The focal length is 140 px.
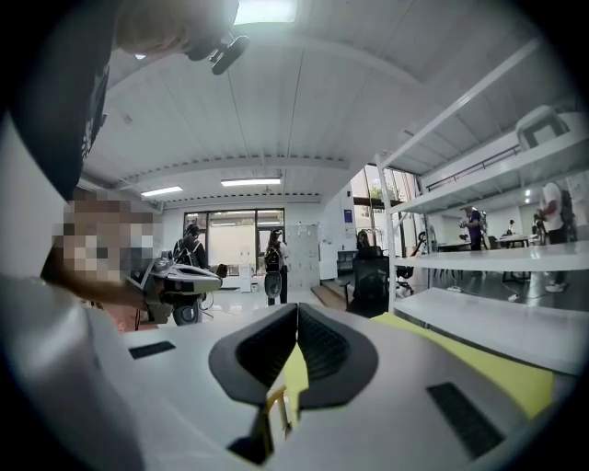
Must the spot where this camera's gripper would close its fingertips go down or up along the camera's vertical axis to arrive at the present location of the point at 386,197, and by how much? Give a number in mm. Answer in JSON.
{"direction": "up", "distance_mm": 393}

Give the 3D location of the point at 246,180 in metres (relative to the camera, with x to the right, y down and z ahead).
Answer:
(-0.959, -1.065, 2.440)

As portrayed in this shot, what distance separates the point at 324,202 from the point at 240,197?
2.59 meters

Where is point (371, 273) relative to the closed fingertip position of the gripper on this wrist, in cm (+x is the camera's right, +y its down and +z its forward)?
(94.9, 41.2, 150.9)

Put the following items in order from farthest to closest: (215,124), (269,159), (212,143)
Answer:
(269,159) > (212,143) > (215,124)

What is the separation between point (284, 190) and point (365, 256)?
9.696 feet

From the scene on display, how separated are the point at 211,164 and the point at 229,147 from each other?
1.754 feet

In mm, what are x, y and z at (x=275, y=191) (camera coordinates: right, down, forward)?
(-616, -1308, 3884)

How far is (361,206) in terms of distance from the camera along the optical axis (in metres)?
4.52

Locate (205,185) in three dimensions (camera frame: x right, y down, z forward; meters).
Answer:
(-2.335, -1.325, 3.075)

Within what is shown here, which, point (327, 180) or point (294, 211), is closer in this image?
point (327, 180)

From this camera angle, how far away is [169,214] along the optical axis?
3739mm

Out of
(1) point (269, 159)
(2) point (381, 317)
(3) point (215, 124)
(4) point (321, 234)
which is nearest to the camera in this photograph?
(2) point (381, 317)

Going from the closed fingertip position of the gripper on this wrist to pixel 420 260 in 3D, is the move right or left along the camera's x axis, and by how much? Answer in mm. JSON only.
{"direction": "right", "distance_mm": 835}

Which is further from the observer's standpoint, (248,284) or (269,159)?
(248,284)

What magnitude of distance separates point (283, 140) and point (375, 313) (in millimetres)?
2633

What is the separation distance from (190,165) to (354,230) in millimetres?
4642

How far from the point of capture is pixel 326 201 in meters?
4.11

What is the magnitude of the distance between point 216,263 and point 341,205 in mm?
4395

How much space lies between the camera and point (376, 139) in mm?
1758

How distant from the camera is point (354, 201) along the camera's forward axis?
176.98 inches

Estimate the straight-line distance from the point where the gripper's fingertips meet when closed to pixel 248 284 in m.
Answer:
4.05

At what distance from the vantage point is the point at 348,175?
2.69 metres

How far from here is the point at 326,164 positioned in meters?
2.43

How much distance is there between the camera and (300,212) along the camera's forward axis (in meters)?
4.25

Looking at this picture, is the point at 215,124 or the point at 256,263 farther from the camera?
the point at 256,263

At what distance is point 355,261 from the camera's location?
1.75 metres
